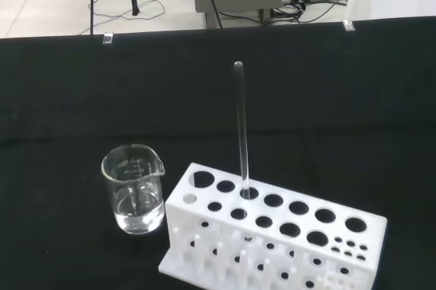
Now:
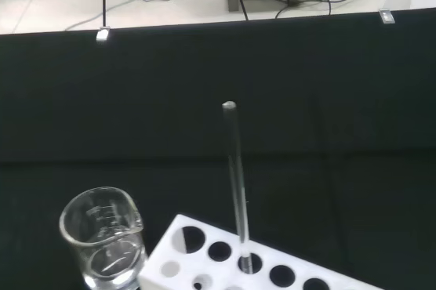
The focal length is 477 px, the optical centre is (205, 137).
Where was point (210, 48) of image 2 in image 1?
[203, 49]
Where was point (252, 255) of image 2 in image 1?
[250, 188]
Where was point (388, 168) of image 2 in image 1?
[351, 138]
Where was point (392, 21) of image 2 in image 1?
[353, 29]
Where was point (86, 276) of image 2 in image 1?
[118, 215]
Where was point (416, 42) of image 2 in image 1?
[372, 45]
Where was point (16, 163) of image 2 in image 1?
[45, 139]
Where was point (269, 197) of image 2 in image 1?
[258, 161]
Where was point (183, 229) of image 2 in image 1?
[197, 173]
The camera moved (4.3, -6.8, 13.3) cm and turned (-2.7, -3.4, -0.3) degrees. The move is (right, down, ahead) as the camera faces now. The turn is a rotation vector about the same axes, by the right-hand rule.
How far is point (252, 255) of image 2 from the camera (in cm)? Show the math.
Match in image 1: (250, 188)
Lens distortion: small
Corrected for the turn = (250, 188) rotated by (2.7, 3.4, 0.3) degrees = (278, 166)
Parallax in y = 166 - 255 = -89 px
Pixels from centre = 166 - 137 = 29 px
Depth = (focal length * move down - pixels from centre * move ahead) / parallax = (477 * (-6.8) - 29 * 13.3) / (-89) = (-3243.6 - 385.7) / (-89) = -3629.3 / (-89) = 40.8 cm
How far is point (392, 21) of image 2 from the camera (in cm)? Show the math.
Match in image 1: (353, 29)
Lens distortion: small
Corrected for the turn = (353, 29) rotated by (2.7, 3.4, 0.3) degrees = (387, 3)
Parallax in y = 3 - 21 = -18 px
Pixels from centre = 3 - 137 = -134 px
Depth = (focal length * move down - pixels from centre * move ahead) / parallax = (477 * (-6.8) - (-134) * 13.3) / (-18) = (-3243.6 - (-1782.2)) / (-18) = -1461.4 / (-18) = 81.2 cm
